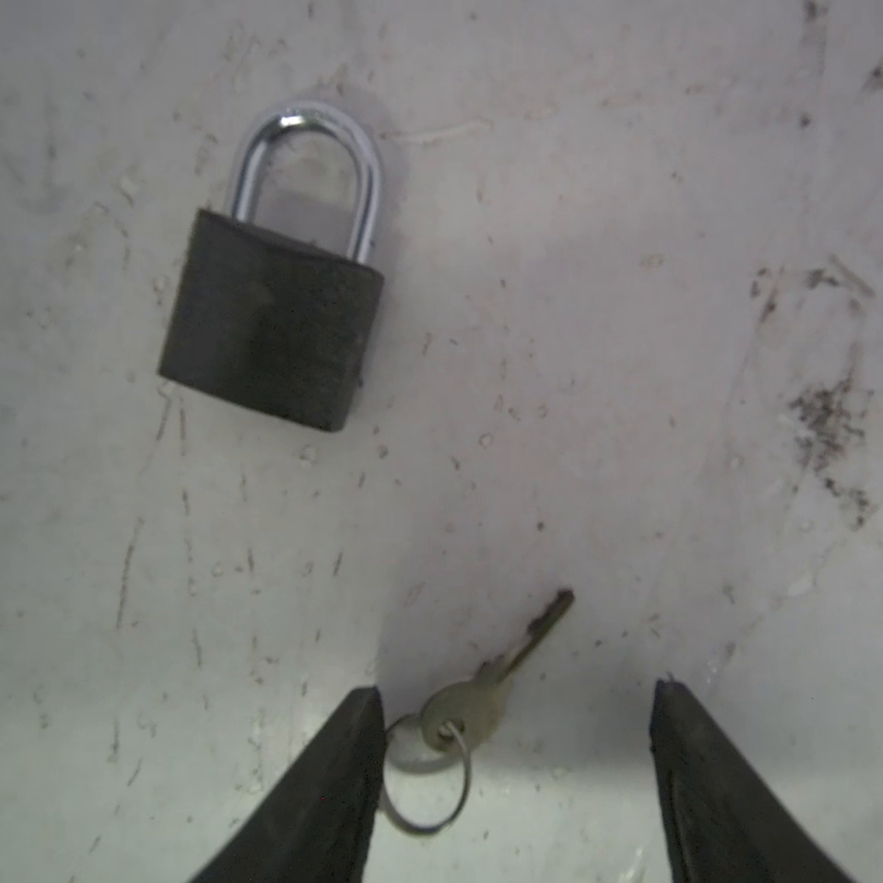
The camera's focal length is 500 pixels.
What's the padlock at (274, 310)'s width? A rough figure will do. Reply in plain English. For the padlock at (274, 310), the width is 3 cm.
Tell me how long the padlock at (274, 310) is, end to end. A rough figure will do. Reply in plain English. Judging from the image, the padlock at (274, 310) is about 5 cm long.
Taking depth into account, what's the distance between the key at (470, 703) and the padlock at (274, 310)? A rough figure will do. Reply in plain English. A string stretched from the key at (470, 703) to the padlock at (274, 310) would measure 8 cm.
